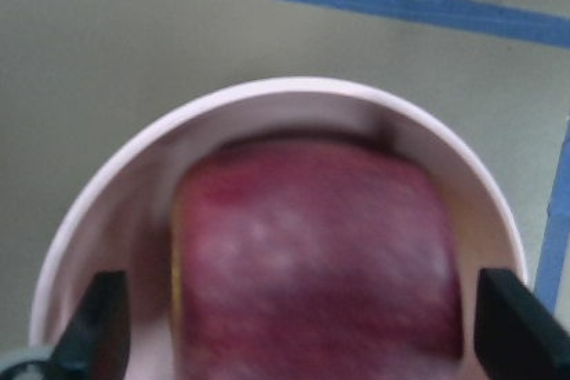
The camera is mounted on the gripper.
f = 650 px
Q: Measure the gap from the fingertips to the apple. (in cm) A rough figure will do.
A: Approximately 2 cm.
